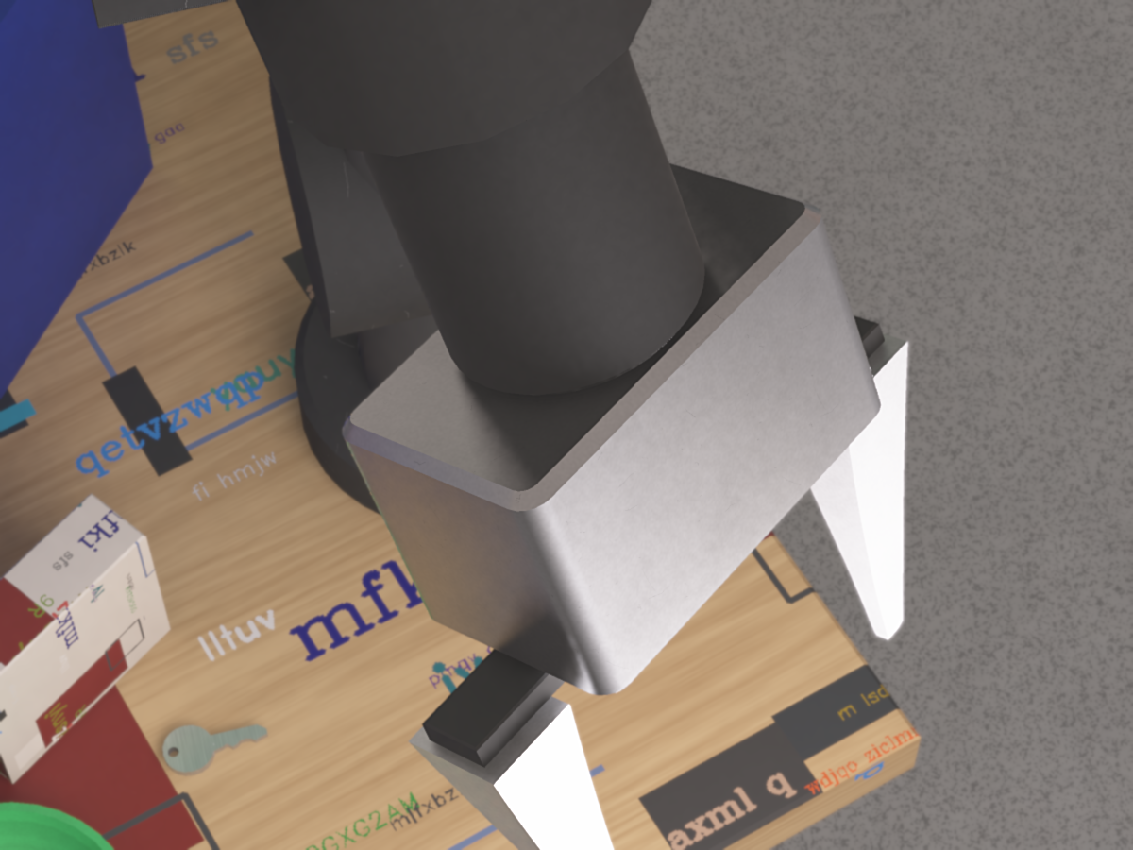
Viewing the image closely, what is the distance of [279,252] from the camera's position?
119.0 cm

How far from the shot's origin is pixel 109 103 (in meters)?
1.147

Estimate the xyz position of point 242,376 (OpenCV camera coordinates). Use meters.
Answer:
(-0.127, -0.019, 1.160)

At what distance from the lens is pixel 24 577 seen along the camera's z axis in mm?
1032

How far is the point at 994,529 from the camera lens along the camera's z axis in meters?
1.845

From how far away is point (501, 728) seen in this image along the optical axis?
23.11 inches

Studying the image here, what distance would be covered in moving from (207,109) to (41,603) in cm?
28.0

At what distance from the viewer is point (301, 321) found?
1136 millimetres

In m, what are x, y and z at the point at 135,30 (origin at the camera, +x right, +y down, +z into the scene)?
(-0.182, -0.166, 1.248)

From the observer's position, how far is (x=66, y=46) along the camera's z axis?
1.092 m

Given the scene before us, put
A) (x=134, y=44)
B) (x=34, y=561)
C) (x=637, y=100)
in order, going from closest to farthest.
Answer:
(x=637, y=100) → (x=34, y=561) → (x=134, y=44)

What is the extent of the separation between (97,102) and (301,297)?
0.370 feet

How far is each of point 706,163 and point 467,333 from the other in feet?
4.737

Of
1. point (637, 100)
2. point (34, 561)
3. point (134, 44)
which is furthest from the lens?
point (134, 44)

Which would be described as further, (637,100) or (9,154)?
(9,154)

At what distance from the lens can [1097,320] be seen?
6.310 ft

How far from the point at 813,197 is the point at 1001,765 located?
0.423m

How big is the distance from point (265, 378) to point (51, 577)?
0.159 metres

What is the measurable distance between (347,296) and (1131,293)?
3.418 feet

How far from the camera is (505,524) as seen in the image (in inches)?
21.81

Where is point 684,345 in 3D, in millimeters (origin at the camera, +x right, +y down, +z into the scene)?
(22, -15, 565)

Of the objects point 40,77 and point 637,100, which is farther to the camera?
point 40,77

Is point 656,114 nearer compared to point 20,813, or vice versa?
point 20,813
